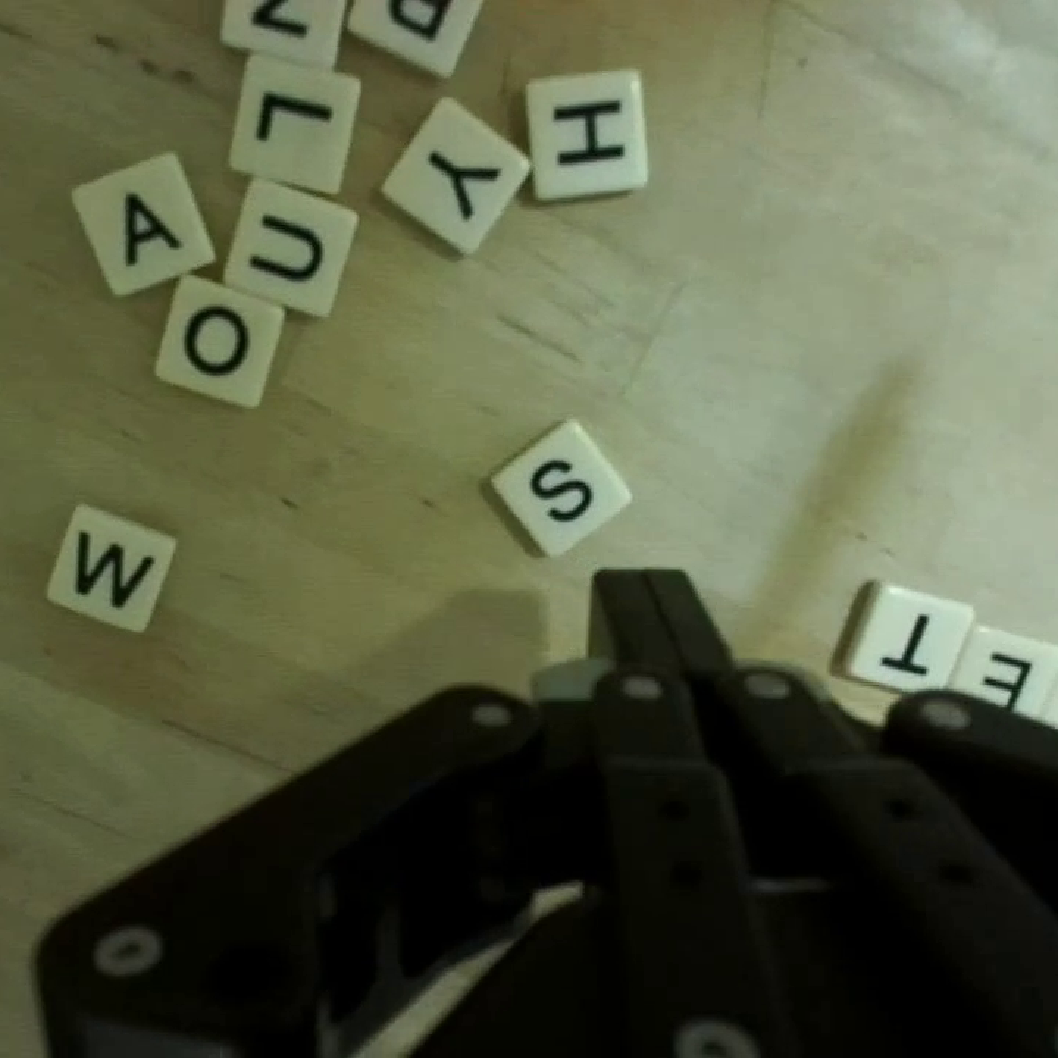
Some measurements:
What's the tile seen at (291, 247)'s width?
Answer: Best guess: 0.019 meters.
What's the block seen at (462, 171)'s width?
Answer: Best guess: 0.019 meters.
How distant is the block seen at (462, 171) from the tile seen at (291, 247)?
Answer: Straight line: 0.031 meters.
